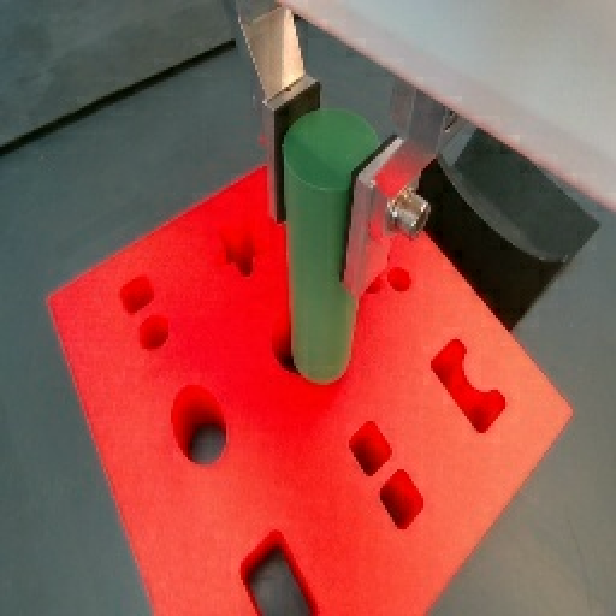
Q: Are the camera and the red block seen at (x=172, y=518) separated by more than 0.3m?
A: no
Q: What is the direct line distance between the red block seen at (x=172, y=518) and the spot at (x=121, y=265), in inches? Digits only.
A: 4.9
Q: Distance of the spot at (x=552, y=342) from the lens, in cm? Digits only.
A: 29.3
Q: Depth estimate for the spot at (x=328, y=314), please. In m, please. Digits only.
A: 0.155
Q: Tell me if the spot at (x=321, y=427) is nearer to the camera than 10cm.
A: no
